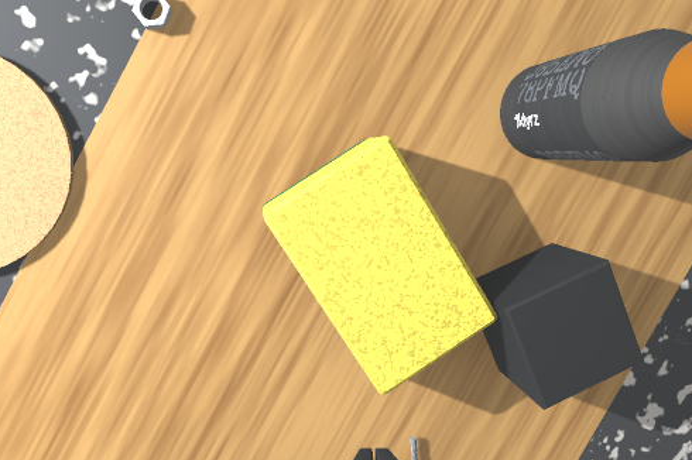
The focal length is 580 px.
Estimate the distance between the fingertips and the sponge at 379,261. Give it in metres. Return JSON. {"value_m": 0.103}
I want to know the distance between the gripper fingertips and the block at 558,323. Give it in metres. Return JSON. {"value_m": 0.128}
Compared with the jaws, is the nut on the left or the right? Return JSON. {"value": "left"}
What is the distance that the fingertips are from the bottle, in metres? Return JSON. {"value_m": 0.131}
Work out how the tool tip must move in its own frame to touch the spot at 283,57. Give it in metres. Return JSON. Positive means right and up and forward. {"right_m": -0.028, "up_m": 0.058, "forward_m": 0.159}
